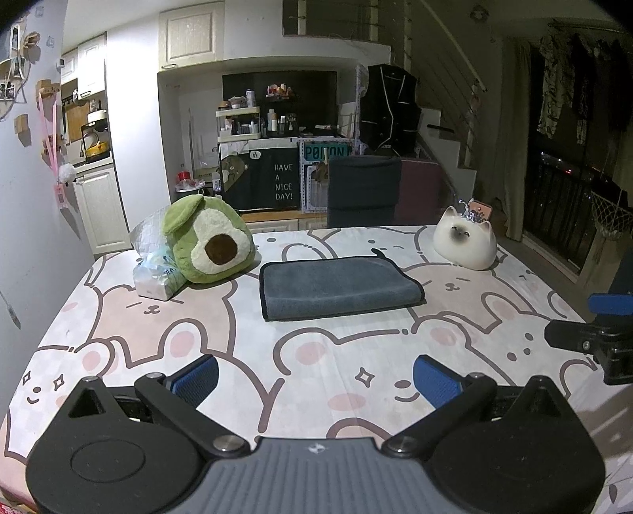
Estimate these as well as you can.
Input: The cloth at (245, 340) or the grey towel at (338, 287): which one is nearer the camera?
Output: cloth
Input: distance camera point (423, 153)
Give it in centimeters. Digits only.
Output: 210.6
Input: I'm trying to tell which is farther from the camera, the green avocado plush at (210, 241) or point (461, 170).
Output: point (461, 170)
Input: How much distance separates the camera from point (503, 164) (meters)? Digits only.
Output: 2.498
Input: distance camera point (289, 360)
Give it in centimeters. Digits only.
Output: 42.7
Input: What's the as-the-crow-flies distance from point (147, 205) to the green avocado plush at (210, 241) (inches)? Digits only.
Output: 74.5
